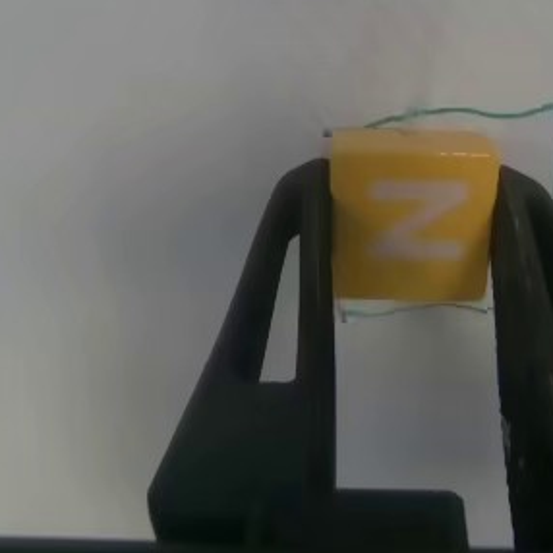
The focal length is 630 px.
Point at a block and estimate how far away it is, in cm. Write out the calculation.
Position in the image: (412, 176)
Edge pixels: (414, 130), (414, 300)
Size in pixels = 300 − 130 = 170 px
Real size ≈ 3.3 cm
Distance = focal length × real size ÷ size in pixels = 630 × 3.3 ÷ 170 = 12.2 cm
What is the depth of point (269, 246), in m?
0.106
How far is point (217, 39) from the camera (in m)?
0.124
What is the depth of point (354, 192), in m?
0.114
